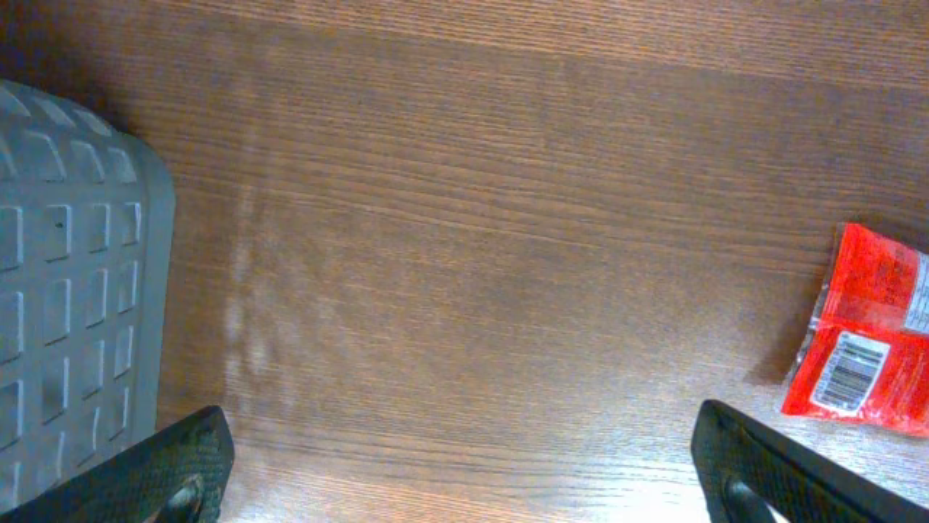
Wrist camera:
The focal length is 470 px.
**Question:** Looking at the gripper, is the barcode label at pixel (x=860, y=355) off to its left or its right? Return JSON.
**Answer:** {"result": "right"}

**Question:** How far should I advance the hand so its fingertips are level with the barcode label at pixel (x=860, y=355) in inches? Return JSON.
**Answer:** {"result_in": 5.5}

